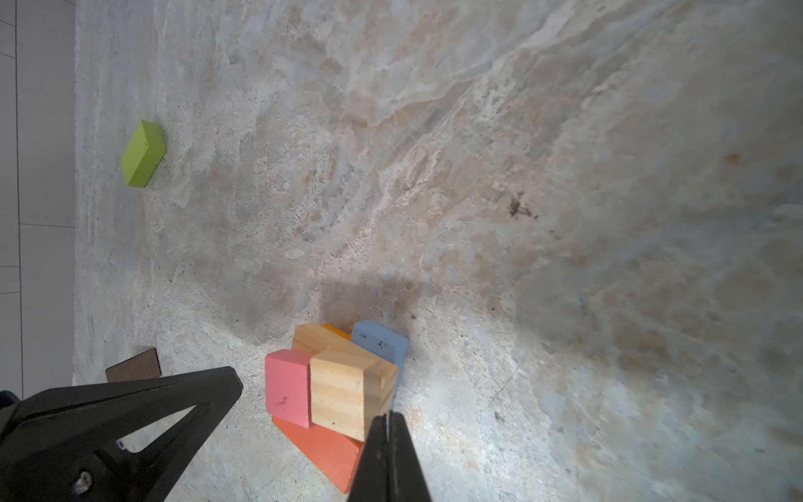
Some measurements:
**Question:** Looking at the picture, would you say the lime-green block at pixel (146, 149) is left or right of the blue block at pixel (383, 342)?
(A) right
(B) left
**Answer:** (B) left

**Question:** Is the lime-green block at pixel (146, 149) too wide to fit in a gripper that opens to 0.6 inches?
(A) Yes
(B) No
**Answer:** (A) Yes

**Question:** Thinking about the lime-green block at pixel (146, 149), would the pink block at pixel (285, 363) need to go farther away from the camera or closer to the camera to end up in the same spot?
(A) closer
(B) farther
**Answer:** (B) farther

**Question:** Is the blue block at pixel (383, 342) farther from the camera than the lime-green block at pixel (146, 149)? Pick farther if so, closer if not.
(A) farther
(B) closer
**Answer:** (B) closer

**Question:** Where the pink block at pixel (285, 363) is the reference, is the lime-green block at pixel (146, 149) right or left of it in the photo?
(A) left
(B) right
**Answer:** (A) left

